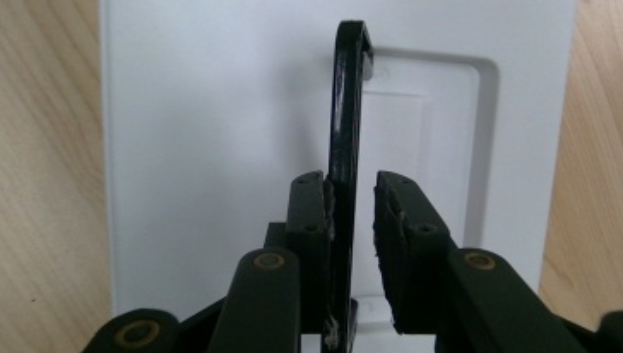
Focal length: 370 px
The distance between the lens and point (52, 165) is 6 inches.
The estimated depth of point (93, 167) from the camera is 6 inches.
The camera's distance to point (238, 134) is greater than its distance to point (415, 309) by 2 inches.
